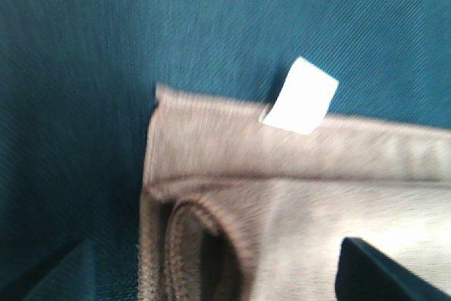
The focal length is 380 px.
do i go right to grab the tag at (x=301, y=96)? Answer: yes
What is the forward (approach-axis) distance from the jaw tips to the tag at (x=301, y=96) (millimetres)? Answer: 86
